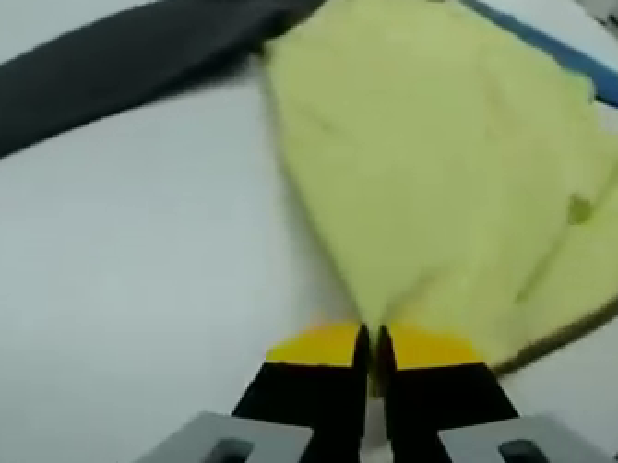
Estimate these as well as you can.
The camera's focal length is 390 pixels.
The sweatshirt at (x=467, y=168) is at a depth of 20.0 centimetres.
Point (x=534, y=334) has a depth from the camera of 16.1 centimetres.
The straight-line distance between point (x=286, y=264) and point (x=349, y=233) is 3.4 centimetres.
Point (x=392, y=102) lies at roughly 22.3 centimetres from the camera.
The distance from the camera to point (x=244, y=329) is 16.3 centimetres.
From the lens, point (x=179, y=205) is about 18.9 centimetres away.
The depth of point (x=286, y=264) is 18.2 centimetres.
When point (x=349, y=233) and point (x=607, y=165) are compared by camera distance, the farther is point (x=607, y=165).
